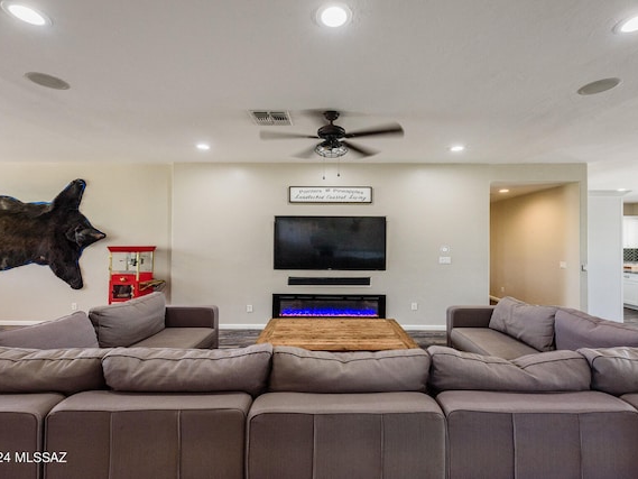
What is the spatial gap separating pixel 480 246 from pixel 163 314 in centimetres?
441

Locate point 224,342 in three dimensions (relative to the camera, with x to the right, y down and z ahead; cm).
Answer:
(-126, 139, 399)

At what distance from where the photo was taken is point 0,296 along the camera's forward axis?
4.78m

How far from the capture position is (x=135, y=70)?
2.10 metres

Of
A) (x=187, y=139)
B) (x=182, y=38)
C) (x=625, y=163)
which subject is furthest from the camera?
(x=625, y=163)

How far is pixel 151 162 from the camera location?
4.65 metres

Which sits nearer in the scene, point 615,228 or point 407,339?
point 407,339

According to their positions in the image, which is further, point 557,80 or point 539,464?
point 557,80

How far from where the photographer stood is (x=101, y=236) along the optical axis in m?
4.74

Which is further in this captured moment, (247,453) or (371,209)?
(371,209)

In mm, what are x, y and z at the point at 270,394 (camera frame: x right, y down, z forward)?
(-195, 630, 1199)

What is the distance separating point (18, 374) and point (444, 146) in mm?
4103

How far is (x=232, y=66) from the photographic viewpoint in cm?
204

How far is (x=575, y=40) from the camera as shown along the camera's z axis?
66.2 inches

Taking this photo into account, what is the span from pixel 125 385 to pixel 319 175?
3.85 meters

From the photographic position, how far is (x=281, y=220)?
180 inches

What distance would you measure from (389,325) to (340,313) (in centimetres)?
146

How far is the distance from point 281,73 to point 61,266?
491cm

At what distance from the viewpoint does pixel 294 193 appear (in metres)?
4.60

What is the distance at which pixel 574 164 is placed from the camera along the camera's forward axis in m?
4.38

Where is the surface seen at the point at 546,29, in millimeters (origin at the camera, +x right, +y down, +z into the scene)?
(1273, -1171, 1603)

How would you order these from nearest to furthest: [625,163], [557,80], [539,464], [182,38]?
[539,464] < [182,38] < [557,80] < [625,163]

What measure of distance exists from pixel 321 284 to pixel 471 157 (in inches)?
113
